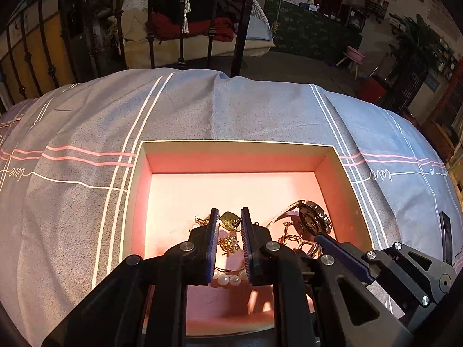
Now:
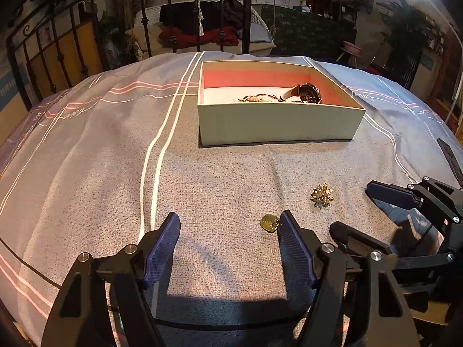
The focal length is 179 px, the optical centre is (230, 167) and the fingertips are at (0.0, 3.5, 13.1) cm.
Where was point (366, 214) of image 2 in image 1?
out of view
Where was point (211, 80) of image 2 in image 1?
[161, 164]
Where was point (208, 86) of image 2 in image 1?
[156, 171]
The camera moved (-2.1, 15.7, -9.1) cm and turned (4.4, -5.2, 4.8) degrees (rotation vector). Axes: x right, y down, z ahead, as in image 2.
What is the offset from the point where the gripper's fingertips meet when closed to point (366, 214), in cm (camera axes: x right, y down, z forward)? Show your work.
In image 1: out of view, so can't triangulate
Depth by eye: about 12.3 cm
Right of the camera: about 12.2 cm
Down from the camera: about 4.3 cm
Offset = (right, down, depth) - fingertips = (12.2, 4.3, 12.3) - (0.0, 3.5, 13.1) = (12.2, 0.8, -0.8) cm
Between the fingers? no
